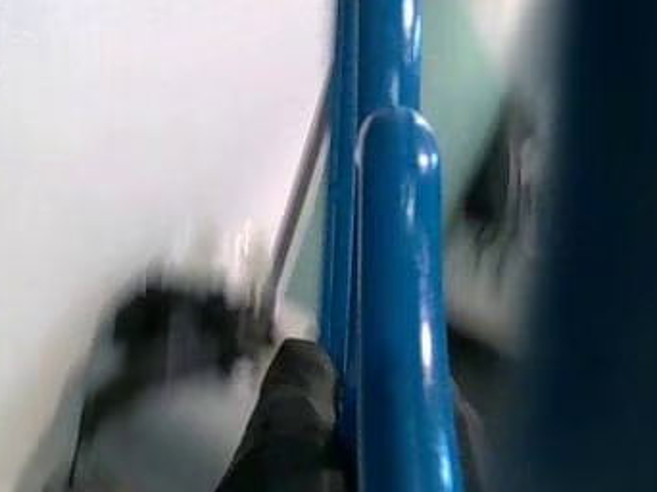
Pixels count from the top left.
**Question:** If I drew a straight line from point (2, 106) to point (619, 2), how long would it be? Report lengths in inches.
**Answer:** 36.5 in

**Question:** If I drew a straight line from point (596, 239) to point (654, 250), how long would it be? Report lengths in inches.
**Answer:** 0.2 in

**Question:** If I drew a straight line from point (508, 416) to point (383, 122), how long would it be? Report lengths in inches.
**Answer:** 1.4 in

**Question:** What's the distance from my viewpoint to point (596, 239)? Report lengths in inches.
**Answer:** 2.8 in

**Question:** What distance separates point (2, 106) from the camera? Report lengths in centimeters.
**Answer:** 89.3 cm

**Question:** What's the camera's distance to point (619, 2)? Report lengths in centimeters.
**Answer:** 7.1 cm

